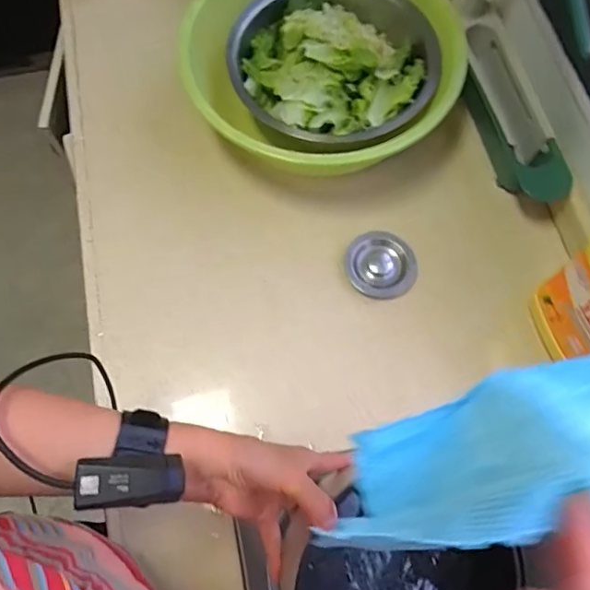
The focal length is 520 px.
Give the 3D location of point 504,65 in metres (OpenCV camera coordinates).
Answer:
(0.283, -0.309, 0.706)

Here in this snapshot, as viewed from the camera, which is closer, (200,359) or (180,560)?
(180,560)

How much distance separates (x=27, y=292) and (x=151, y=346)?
1.254m

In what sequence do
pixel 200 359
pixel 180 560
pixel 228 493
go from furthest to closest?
pixel 200 359 → pixel 180 560 → pixel 228 493

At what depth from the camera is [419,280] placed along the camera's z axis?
2.107ft

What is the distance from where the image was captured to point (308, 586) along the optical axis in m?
0.492

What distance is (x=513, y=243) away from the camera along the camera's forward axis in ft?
2.139

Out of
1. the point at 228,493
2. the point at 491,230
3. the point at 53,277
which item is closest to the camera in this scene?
the point at 228,493

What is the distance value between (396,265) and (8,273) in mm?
1457

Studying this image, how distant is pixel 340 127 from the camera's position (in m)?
0.618

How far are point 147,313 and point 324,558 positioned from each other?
33.4 centimetres

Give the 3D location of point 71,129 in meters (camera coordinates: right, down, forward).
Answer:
(-0.328, -0.243, 0.788)

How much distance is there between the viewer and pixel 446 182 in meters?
0.682

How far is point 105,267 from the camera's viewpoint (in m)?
0.641

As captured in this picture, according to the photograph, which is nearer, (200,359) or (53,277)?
(200,359)

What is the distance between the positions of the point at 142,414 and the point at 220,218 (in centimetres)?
32.4

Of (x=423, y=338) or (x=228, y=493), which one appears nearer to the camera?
(x=228, y=493)

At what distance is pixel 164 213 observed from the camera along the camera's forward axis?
2.235ft

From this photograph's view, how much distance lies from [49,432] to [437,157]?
0.557 meters

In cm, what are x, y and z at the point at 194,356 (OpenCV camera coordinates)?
(-11.6, 7.1, 60.2)

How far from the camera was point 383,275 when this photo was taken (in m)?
0.633

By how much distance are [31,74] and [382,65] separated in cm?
138.5

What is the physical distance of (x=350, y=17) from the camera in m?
0.716
